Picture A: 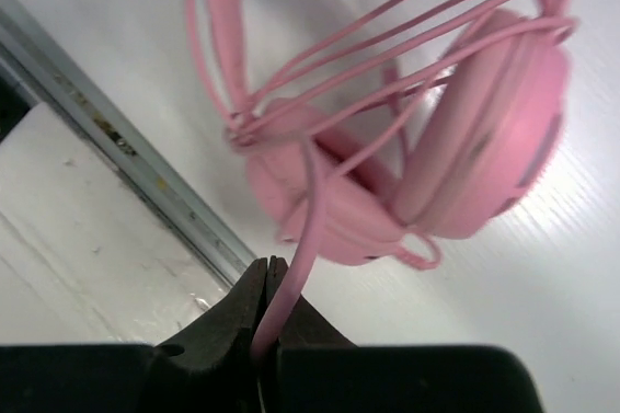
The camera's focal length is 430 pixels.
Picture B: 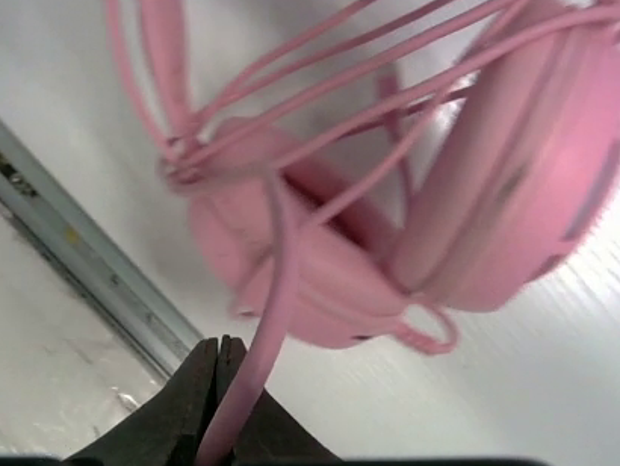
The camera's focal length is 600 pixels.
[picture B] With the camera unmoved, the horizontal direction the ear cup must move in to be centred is left.
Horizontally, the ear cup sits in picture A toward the right.
